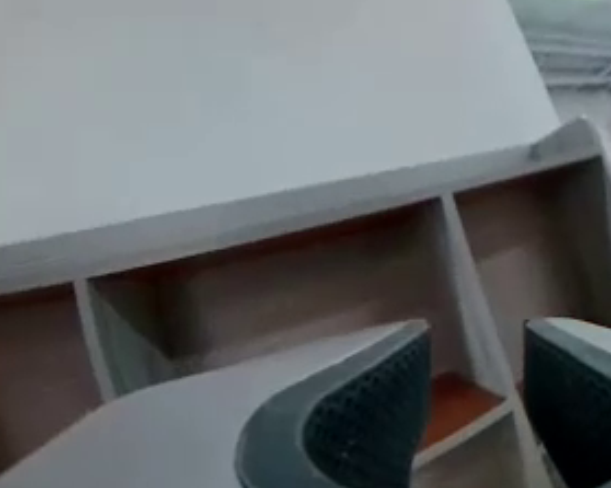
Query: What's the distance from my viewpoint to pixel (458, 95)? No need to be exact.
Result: About 46cm.
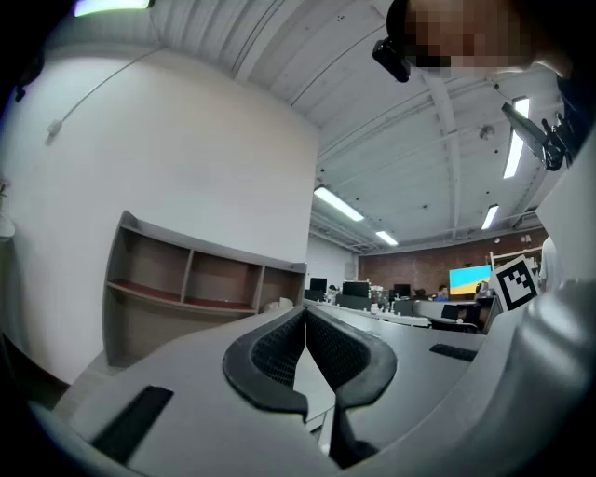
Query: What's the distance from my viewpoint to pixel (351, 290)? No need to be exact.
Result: About 267cm.
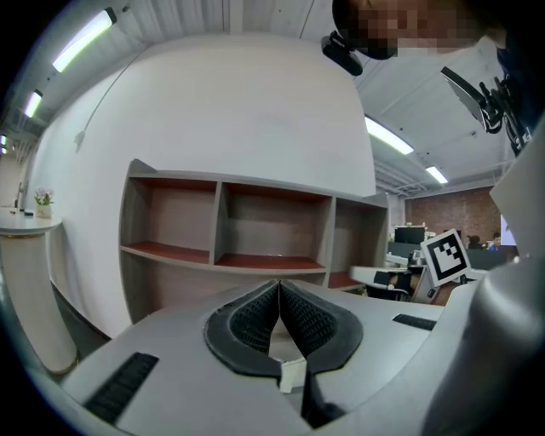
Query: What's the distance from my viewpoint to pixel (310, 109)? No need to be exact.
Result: About 51cm.
